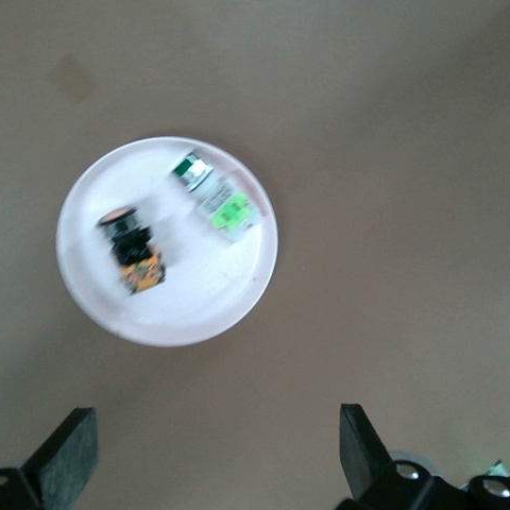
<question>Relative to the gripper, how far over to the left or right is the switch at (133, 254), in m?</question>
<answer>Left: 0.083 m.</answer>
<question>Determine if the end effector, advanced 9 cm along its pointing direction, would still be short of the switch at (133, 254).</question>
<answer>Yes.</answer>
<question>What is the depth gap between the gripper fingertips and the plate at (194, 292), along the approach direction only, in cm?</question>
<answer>About 22.3 cm.</answer>
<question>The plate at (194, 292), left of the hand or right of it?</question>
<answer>Left.</answer>
